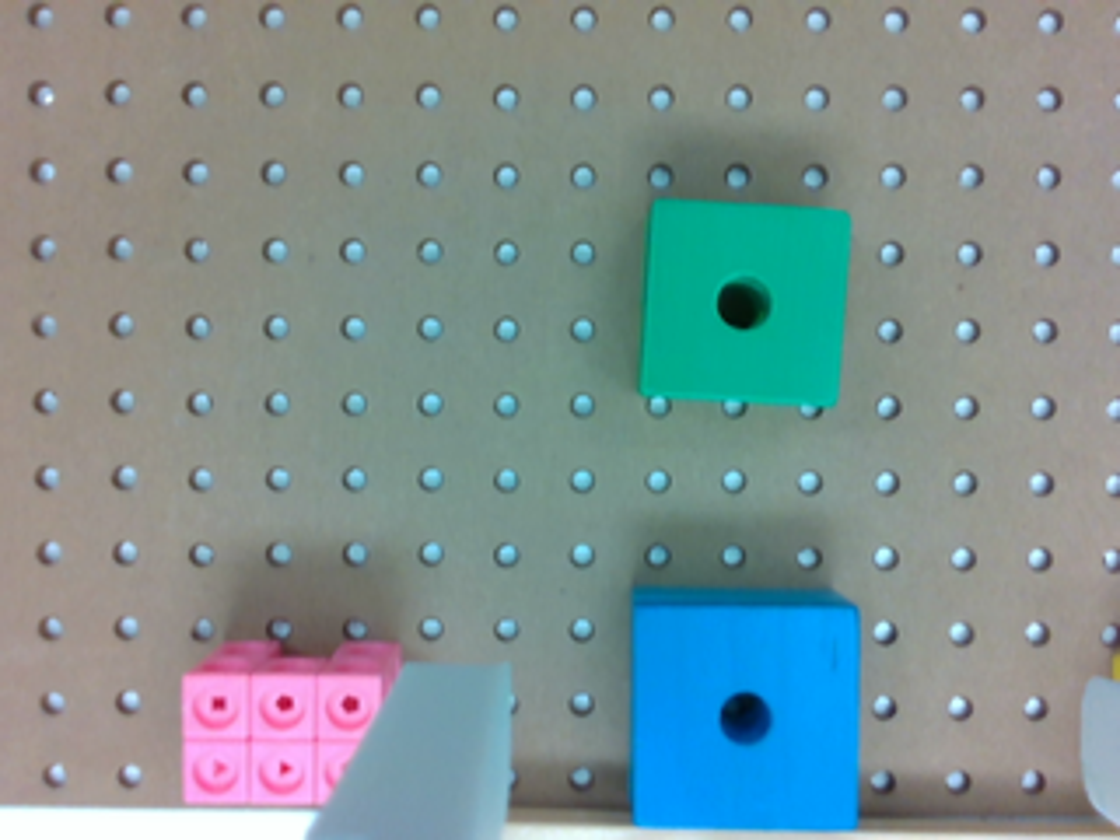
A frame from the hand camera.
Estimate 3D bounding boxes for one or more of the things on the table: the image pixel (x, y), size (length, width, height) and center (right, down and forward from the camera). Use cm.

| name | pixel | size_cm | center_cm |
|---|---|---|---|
| pink block | [281, 687] | [2.1, 1.9, 3.9] | [-8.3, 8.4, 34.2] |
| pink block | [215, 694] | [2.0, 1.8, 3.9] | [-10.2, 8.4, 34.2] |
| green cube block | [747, 302] | [6.1, 5.9, 3.2] | [5.6, -3.6, 34.0] |
| blue cube block | [747, 712] | [7.2, 6.9, 3.2] | [5.7, 9.0, 34.5] |

